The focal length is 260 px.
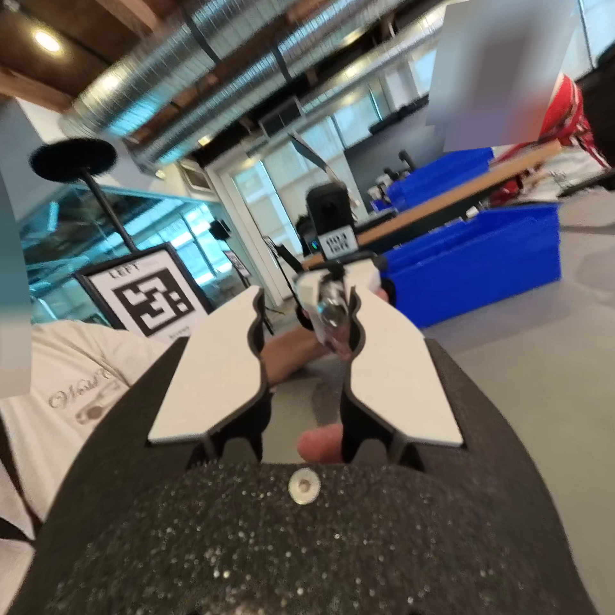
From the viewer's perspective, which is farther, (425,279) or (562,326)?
(425,279)

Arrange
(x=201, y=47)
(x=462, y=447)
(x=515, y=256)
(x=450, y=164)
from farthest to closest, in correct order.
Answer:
1. (x=201, y=47)
2. (x=450, y=164)
3. (x=515, y=256)
4. (x=462, y=447)

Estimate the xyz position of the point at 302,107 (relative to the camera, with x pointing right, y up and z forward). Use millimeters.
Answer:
(-76, 3044, 3926)

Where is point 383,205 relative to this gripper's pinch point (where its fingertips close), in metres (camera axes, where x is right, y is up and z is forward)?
(0.354, 0.469, 1.062)

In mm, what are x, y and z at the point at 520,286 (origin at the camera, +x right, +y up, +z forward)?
(300, 30, 363)

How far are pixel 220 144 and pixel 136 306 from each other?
15.583 ft

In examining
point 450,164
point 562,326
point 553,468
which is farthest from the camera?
point 450,164

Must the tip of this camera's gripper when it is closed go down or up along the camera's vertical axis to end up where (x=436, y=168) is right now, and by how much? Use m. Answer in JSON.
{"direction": "up", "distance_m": 0.435}

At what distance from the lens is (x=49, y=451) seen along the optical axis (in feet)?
0.966

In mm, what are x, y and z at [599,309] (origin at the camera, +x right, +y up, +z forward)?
(308, -3, 272)

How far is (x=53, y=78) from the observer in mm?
2535

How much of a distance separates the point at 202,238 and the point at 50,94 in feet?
8.475

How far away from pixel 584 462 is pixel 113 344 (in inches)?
22.25

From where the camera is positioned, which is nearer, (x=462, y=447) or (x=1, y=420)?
(x=462, y=447)

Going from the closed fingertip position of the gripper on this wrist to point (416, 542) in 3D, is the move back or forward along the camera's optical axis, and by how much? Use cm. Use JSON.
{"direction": "back", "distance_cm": 10.1}

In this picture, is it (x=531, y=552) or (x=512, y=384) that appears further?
(x=512, y=384)

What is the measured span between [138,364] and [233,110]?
3.660m

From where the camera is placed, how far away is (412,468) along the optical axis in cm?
6.1

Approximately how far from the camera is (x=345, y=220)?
0.932ft

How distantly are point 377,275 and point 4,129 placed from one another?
3.925m

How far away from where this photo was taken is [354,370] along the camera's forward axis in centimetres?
7.9

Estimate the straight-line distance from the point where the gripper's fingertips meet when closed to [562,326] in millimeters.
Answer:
303

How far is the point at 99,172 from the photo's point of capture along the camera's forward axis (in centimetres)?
158.7

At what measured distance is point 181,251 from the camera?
16.326 ft

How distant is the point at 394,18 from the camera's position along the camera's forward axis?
364.8cm

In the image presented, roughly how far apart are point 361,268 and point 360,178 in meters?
3.924

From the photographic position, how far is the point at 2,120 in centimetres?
235.3
